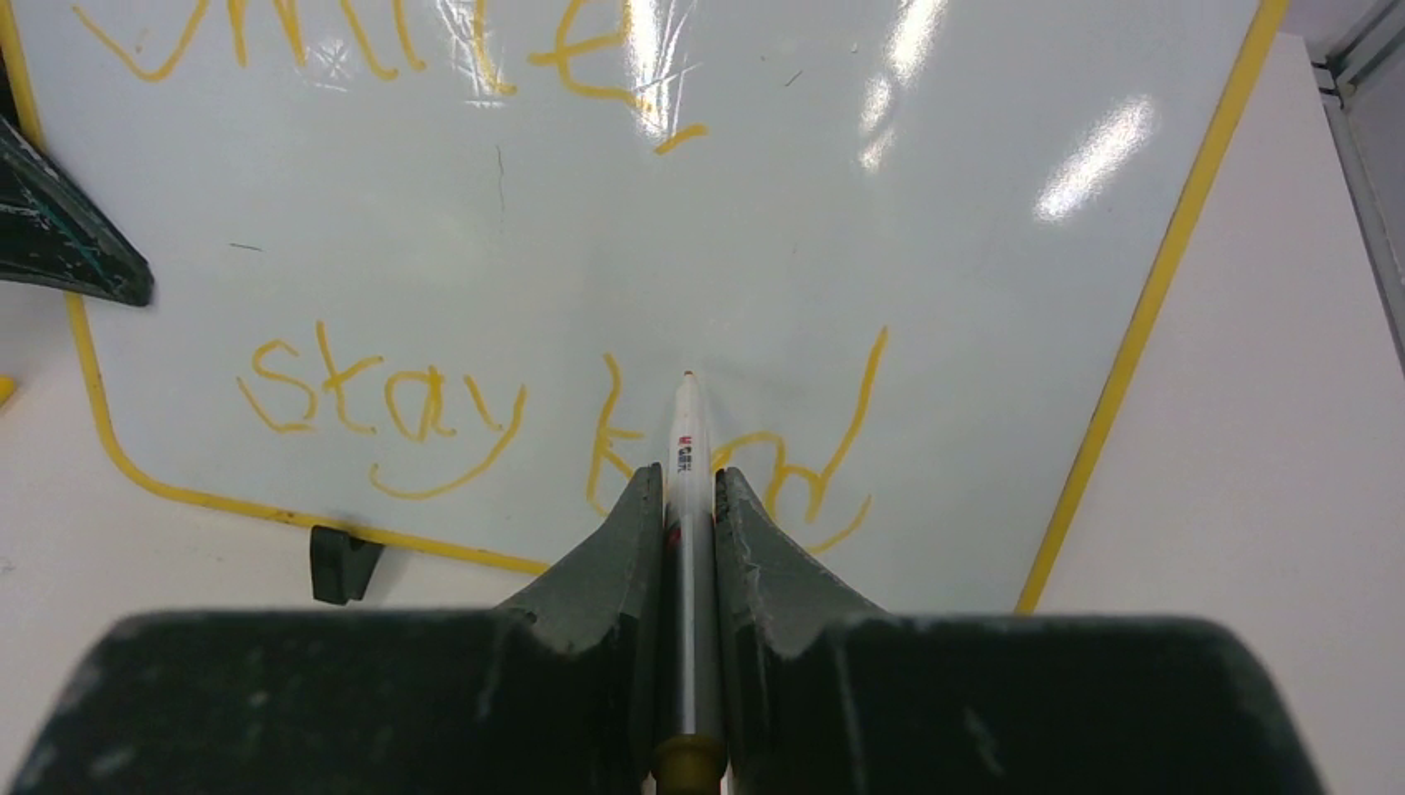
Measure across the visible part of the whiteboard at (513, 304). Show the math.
True span ~ 35.7 cm
Edges: (75, 304), (1135, 304)
Apparent span = 1135 - 75 = 1060 px
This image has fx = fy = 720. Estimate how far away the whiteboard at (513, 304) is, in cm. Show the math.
Depth = focal length * true span / apparent span = 720 * 35.7 / 1060 = 24.2 cm
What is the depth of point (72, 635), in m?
0.27
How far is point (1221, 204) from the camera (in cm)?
43.8
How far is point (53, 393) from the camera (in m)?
0.32
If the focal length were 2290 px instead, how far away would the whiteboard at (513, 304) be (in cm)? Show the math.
Depth = focal length * true span / apparent span = 2290 * 35.7 / 1060 = 77.1 cm
